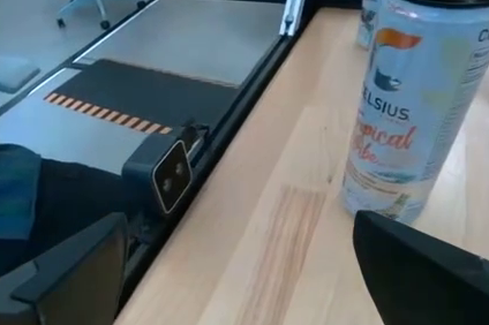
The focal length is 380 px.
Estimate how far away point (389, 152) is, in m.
0.219
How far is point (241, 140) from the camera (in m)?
0.356
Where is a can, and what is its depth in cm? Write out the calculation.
Position in the image: (420, 87)
Opposite edges: (366, 74), (470, 102)
Apparent size = √((470 - 366)² + (102 - 74)²) = 108 px
Actual size ≈ 5.4 cm
Depth = focal length · actual size / apparent size = 380 · 5.4 / 108 = 19.0 cm
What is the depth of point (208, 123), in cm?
37.4
